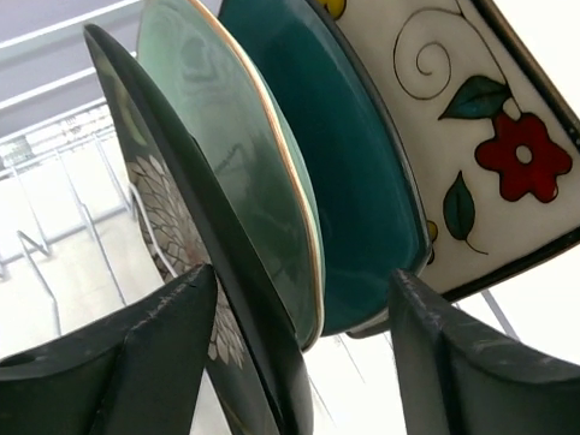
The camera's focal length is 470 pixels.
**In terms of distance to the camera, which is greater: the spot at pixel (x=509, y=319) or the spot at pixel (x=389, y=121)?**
The more distant is the spot at pixel (x=509, y=319).

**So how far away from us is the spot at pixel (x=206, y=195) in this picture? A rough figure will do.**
It's about 15 cm away.

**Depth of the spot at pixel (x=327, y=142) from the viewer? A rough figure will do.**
I'd estimate 20 cm.

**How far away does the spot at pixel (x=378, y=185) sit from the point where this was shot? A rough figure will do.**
Looks like 19 cm.

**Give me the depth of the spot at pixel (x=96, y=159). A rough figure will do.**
Close to 36 cm.

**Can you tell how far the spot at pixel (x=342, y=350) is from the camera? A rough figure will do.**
The camera is 34 cm from the spot at pixel (x=342, y=350).

